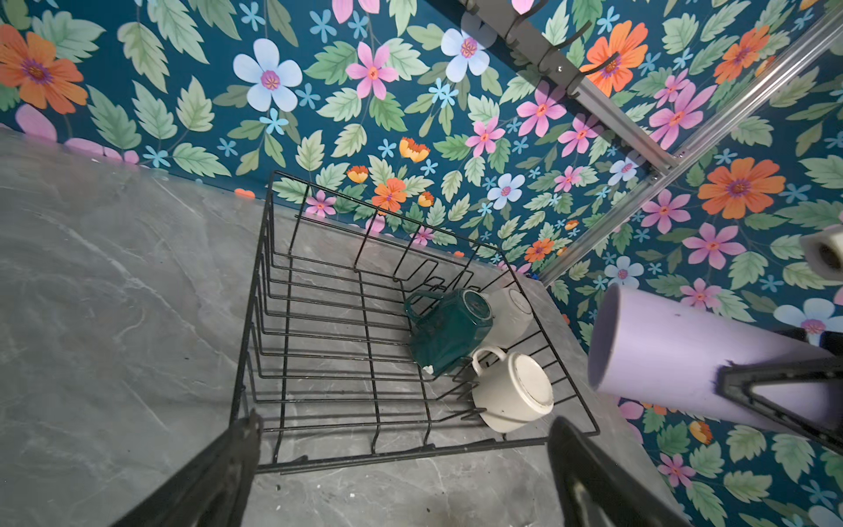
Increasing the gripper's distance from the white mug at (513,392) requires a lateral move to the left.
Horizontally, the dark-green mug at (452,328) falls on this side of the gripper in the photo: right
